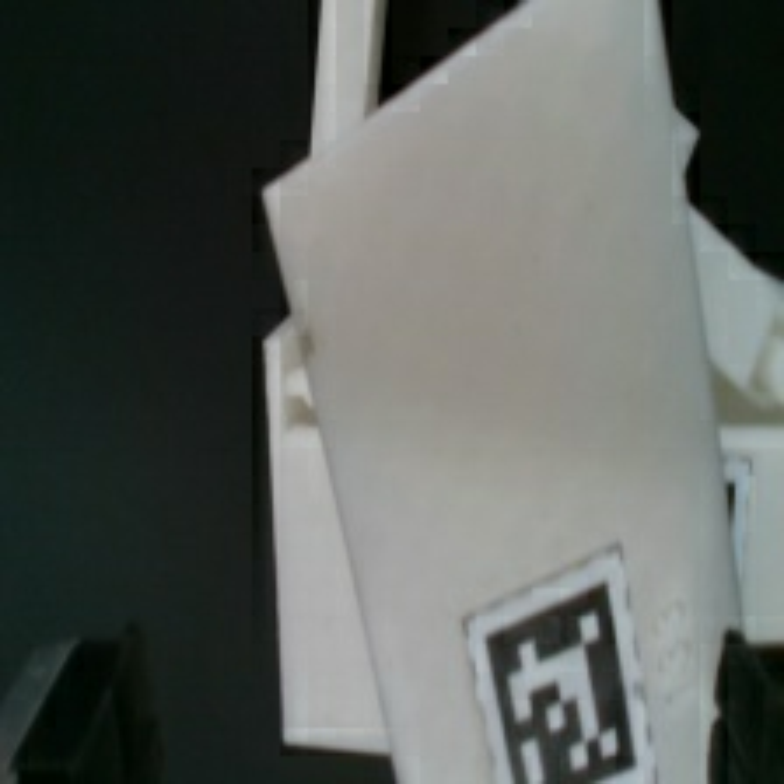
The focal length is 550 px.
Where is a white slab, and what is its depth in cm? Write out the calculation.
Location: (435, 414)
Opposite edges: (326, 430), (704, 379)
Size in pixels = √((704 - 326)² + (430 - 379)²) = 381 px
Real size ≈ 5.6 cm
Distance from the camera = focal length · real size / size in pixels = 550 · 5.6 / 381 = 8.1 cm
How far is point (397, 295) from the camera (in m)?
0.082
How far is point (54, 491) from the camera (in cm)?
29.3
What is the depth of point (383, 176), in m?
0.079
